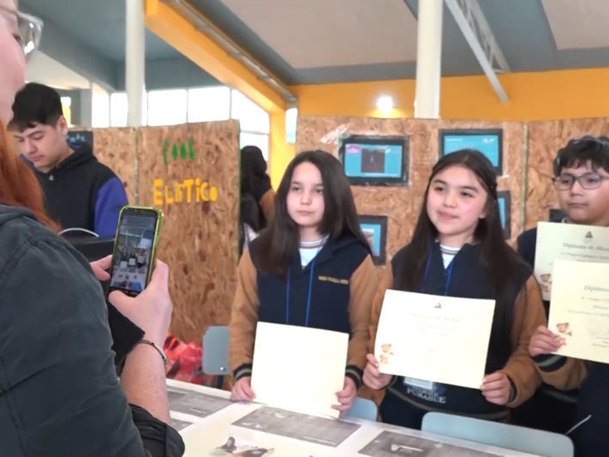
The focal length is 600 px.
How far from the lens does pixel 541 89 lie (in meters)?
9.95

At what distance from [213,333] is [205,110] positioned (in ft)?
37.2

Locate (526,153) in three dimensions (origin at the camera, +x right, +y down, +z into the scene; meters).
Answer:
(1.39, -0.47, 3.74)

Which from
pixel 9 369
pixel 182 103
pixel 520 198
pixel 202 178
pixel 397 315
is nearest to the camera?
pixel 9 369

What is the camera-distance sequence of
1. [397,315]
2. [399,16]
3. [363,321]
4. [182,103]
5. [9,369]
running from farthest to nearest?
[182,103]
[399,16]
[363,321]
[397,315]
[9,369]

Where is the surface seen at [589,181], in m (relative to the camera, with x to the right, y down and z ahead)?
(1.13, -0.19, 2.37)

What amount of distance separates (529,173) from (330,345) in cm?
249

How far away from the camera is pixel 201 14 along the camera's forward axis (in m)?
9.50

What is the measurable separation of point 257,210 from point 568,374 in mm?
3118

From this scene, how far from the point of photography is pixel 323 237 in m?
2.28

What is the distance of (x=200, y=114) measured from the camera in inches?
519

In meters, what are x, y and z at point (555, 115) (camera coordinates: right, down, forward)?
(4.15, -1.87, 9.86)

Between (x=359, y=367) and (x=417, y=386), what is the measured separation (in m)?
0.20

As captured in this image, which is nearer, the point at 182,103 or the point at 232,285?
the point at 232,285

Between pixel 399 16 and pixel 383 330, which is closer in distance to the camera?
pixel 383 330

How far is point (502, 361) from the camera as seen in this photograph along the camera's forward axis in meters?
1.89

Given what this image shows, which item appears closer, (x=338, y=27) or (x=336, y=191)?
(x=336, y=191)

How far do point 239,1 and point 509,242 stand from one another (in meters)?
6.55

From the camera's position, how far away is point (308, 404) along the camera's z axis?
1.76m

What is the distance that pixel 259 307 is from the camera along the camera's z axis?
7.40 feet

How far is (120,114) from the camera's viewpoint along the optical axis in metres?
13.0

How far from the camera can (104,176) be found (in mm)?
2556

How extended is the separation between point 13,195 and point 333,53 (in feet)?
32.8
